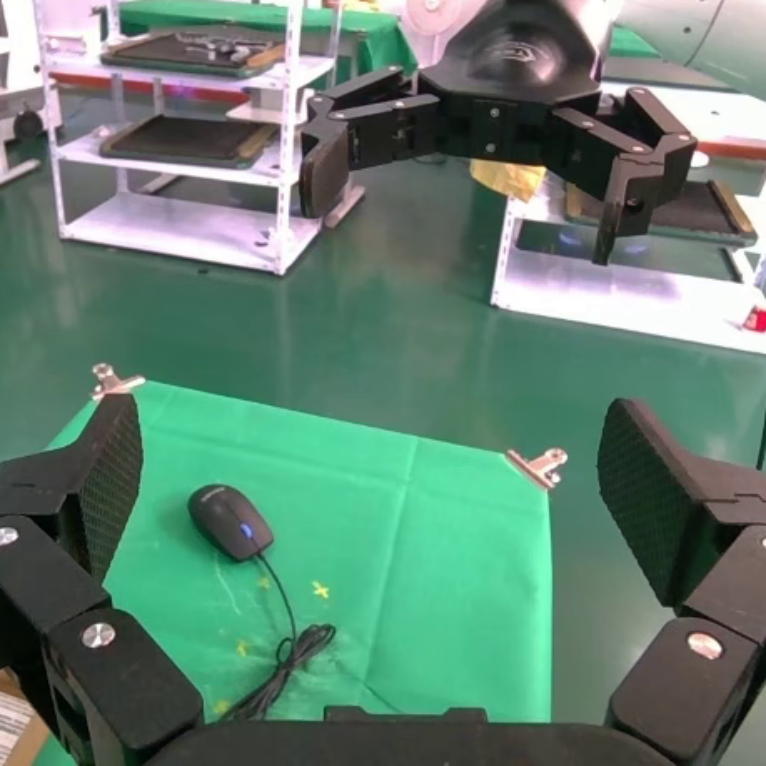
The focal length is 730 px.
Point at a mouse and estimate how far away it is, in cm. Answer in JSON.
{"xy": [227, 519], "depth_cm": 72.4}
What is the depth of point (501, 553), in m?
0.764
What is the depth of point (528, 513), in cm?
81.9
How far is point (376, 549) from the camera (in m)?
0.759
